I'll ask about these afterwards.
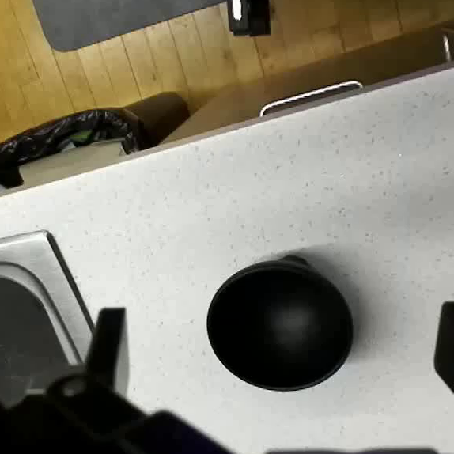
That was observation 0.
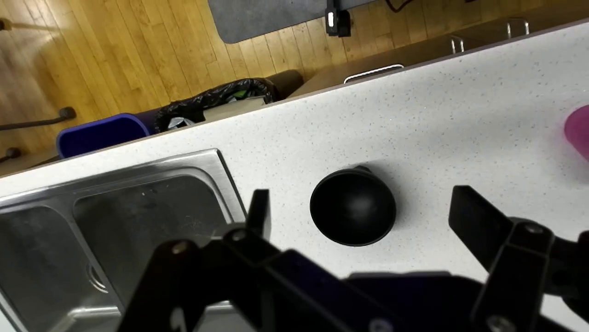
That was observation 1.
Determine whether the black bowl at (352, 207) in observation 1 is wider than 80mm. Yes
